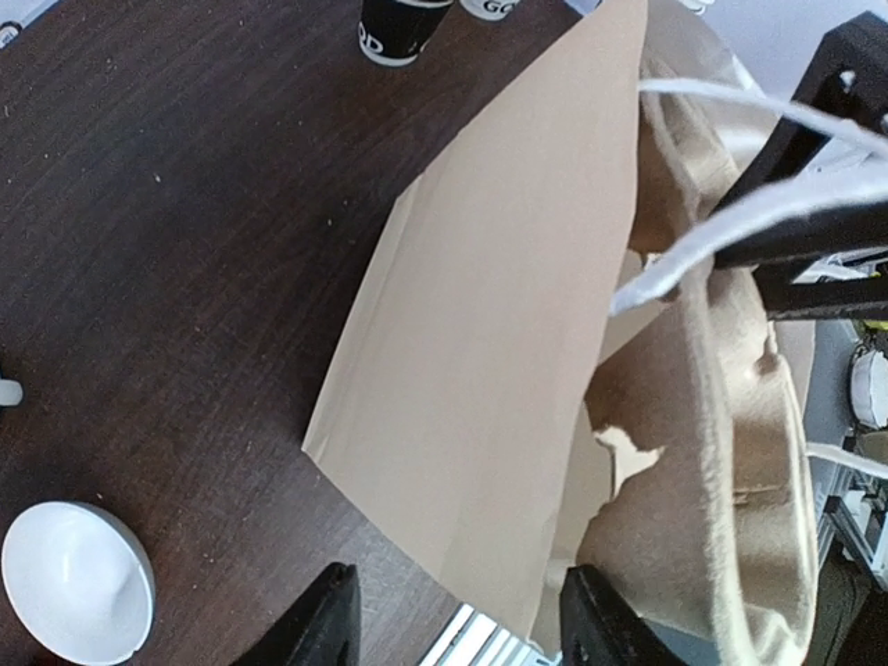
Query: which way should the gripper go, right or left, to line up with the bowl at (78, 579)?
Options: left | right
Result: left
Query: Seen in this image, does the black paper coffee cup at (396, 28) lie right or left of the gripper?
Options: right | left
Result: left
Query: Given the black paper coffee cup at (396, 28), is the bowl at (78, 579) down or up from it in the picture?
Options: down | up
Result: down
